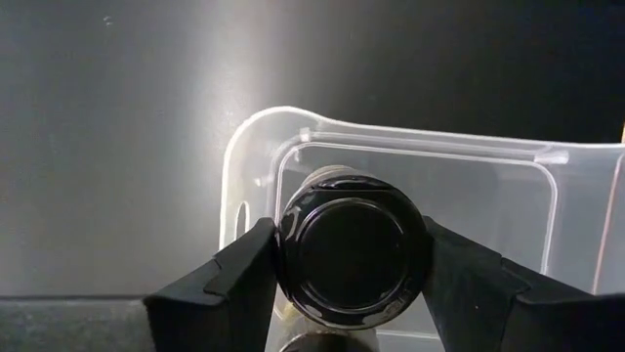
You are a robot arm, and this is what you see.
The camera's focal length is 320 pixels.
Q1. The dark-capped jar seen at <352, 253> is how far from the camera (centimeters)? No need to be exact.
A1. 9 centimeters

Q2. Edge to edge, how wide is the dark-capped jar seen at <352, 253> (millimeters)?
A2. 46 millimeters

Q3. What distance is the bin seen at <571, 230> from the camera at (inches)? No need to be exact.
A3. 8 inches

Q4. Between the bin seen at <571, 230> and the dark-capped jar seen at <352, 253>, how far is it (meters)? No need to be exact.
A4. 0.19 meters

